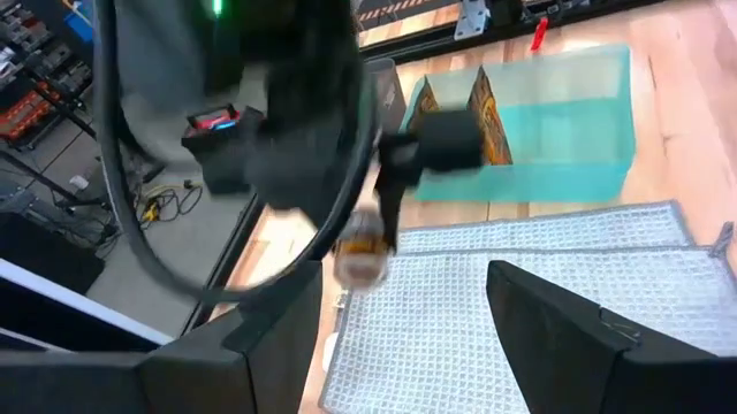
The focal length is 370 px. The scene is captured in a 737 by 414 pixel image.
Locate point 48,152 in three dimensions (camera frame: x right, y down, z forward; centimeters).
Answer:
(-350.2, -63.1, 400.1)

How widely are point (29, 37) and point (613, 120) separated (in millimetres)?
5862

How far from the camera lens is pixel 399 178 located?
0.229m

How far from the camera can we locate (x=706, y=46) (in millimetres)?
446

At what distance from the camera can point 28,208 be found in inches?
87.14

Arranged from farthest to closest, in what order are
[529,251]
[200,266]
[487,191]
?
1. [200,266]
2. [487,191]
3. [529,251]

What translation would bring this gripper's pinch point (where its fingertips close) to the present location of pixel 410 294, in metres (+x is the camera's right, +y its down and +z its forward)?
(0.032, 0.072, 0.294)

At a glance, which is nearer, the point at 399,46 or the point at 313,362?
the point at 313,362

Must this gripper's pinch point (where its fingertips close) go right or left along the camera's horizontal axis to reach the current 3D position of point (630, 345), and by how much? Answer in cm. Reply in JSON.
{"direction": "right", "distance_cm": 3.2}

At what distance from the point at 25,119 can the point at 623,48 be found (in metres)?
5.990

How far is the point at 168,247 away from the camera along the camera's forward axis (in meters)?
2.214

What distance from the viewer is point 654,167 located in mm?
381

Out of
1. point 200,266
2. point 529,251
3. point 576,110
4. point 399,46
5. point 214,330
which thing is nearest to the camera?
point 214,330

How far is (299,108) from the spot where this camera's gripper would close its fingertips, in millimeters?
111

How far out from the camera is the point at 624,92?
399 millimetres

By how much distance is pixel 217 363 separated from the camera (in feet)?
0.165

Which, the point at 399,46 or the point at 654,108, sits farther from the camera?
the point at 399,46

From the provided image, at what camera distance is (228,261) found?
0.549m

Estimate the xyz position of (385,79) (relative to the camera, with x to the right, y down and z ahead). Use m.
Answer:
(0.020, -0.193, 0.549)

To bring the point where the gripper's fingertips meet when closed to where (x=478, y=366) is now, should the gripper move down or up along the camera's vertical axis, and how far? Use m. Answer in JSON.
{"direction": "down", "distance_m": 0.120}

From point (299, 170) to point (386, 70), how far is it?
451 mm

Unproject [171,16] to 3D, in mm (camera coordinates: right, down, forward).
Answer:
(-73, -70, 133)

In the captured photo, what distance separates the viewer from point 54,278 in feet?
6.931

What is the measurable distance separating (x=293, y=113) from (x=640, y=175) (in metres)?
0.374

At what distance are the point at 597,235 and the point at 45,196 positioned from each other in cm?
369.3

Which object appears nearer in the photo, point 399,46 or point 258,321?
point 258,321

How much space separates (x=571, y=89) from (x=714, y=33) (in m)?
0.171
